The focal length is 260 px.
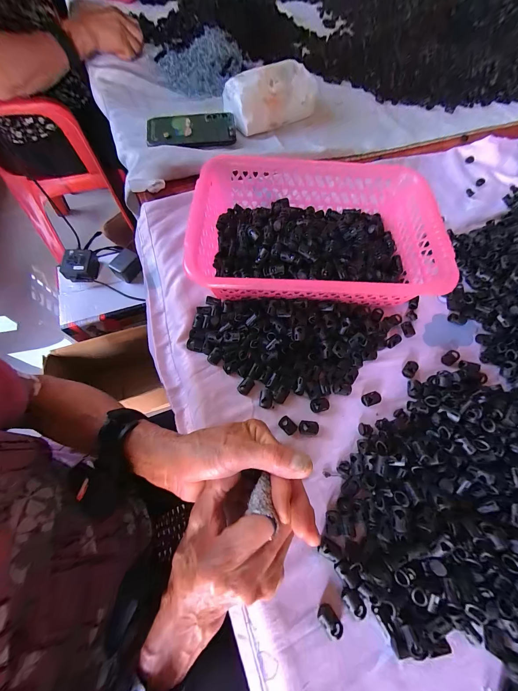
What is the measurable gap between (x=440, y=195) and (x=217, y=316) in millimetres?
448

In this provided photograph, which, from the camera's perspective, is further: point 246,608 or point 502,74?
point 502,74

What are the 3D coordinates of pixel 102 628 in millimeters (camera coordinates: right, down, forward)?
(-165, 297, 271)

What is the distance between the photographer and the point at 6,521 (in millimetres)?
222

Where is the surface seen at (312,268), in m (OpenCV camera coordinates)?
(0.066, -0.094, 0.316)

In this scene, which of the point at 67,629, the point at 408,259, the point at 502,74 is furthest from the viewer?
the point at 502,74

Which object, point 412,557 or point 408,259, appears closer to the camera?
point 412,557

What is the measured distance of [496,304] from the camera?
1.119 ft

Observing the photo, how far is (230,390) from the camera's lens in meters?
0.295

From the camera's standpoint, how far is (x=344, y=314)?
32.5cm

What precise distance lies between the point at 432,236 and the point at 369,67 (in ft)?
1.820

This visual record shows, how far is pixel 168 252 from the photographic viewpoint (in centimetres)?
37.9

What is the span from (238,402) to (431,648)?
25.6 centimetres

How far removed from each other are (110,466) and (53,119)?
74.5cm

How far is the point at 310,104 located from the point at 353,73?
0.710 ft

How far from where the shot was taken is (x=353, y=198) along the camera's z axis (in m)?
0.389

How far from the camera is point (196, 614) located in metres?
0.199

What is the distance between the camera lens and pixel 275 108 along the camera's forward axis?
1.582 feet

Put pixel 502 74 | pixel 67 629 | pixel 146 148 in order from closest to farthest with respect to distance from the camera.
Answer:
1. pixel 67 629
2. pixel 146 148
3. pixel 502 74

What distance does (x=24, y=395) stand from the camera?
0.276 metres

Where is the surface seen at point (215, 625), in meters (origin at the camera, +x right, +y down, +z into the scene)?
(-0.035, 0.224, 0.207)

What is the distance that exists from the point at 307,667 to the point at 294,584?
0.052m

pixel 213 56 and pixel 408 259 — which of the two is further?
pixel 213 56
